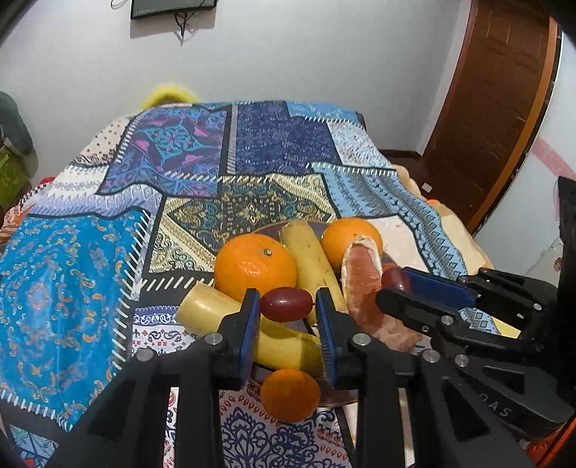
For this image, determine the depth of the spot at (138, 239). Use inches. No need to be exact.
8
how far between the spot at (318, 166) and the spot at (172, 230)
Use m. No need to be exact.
0.26
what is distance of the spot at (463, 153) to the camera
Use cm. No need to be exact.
143
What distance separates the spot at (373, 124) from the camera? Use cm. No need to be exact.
154
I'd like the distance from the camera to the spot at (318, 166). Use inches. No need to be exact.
15
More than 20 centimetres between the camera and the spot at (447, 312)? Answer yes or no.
no
